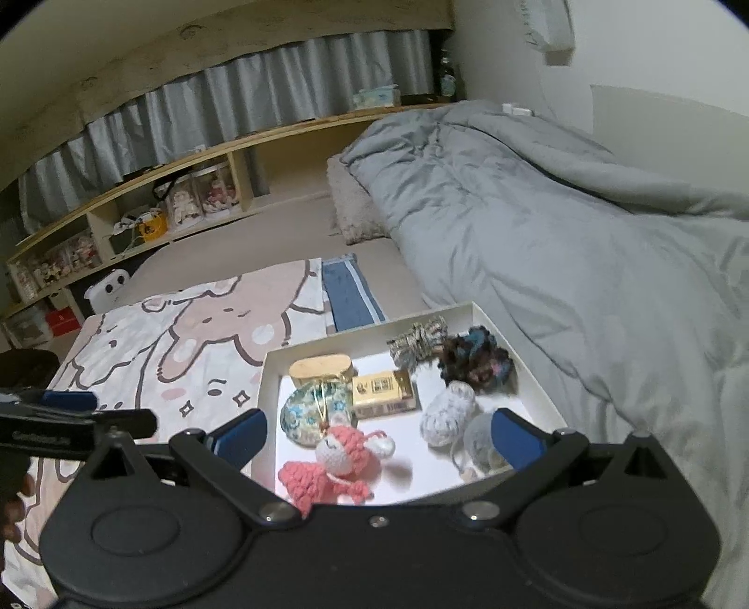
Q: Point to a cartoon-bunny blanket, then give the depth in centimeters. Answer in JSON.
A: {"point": [197, 347], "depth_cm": 60.1}
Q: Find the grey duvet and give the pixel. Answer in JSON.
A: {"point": [562, 234]}
